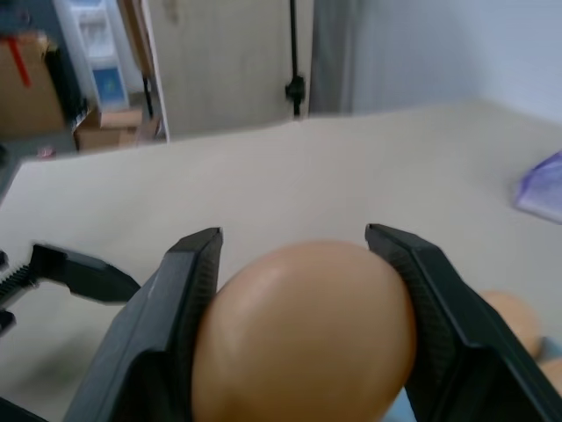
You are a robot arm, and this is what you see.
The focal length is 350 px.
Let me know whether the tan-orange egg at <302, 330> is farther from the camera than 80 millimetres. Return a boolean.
false

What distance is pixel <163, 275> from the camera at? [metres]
0.069 metres

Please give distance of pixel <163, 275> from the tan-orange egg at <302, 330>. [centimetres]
3.0 centimetres

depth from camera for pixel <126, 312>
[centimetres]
6.3 centimetres

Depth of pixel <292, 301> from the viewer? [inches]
2.4 inches

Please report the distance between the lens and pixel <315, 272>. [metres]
0.067 metres

